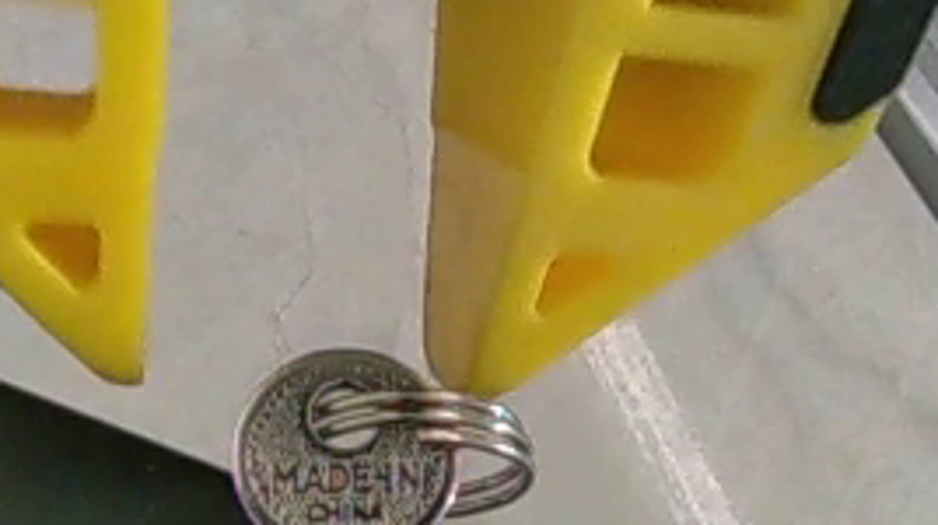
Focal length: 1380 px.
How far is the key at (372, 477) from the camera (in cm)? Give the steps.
Actual size ~ 1.6 cm
Edge pixels: (236, 477), (453, 477)
Apparent size = 453 - 236 = 217 px
Distance from the camera = focal length * actual size / apparent size = 1380 * 1.6 / 217 = 10.2 cm
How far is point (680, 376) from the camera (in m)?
0.31
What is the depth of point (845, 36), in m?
0.10
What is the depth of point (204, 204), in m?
0.33
